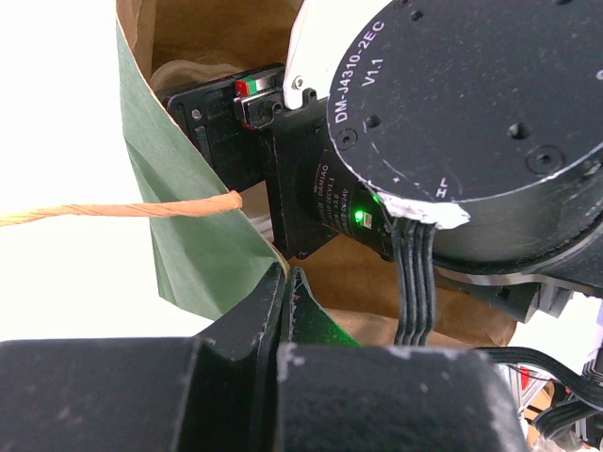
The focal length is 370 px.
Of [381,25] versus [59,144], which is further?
[59,144]

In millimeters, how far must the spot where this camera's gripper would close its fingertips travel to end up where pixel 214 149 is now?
59

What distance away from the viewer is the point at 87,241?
32.2cm

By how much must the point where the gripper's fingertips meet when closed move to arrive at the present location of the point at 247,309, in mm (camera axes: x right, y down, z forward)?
(-9, 3, -54)

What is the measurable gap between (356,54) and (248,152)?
7.4 cm

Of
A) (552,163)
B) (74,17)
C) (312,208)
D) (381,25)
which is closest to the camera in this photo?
(552,163)

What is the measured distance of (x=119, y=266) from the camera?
0.339m

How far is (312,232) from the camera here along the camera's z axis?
191mm

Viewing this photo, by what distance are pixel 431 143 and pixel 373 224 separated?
0.211 ft

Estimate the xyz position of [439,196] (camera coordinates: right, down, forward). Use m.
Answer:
(0.031, -0.007, 0.081)

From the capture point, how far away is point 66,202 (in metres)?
0.311

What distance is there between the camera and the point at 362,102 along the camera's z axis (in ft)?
0.326

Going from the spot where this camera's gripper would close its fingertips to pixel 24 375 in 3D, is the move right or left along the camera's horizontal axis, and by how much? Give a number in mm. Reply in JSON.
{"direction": "left", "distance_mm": 19}

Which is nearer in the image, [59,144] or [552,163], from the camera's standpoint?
[552,163]

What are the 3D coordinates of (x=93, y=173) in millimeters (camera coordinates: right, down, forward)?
(-179, -49, 320)

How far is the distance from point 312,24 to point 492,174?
0.099 metres

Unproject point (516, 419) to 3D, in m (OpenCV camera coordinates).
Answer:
(0.018, 0.015, 0.030)

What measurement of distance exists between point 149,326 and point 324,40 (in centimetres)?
31.3

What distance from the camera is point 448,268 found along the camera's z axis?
0.400 ft

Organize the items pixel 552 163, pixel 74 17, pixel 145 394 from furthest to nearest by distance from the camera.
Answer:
1. pixel 74 17
2. pixel 552 163
3. pixel 145 394

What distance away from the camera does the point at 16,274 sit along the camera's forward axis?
29.6 centimetres

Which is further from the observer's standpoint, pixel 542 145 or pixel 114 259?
pixel 114 259

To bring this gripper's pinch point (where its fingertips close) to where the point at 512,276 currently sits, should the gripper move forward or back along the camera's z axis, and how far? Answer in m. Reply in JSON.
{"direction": "back", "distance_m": 0.036}

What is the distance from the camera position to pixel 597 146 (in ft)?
0.224

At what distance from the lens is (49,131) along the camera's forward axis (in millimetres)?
299

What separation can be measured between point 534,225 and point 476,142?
0.091 ft

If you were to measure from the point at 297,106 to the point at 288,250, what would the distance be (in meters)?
0.069
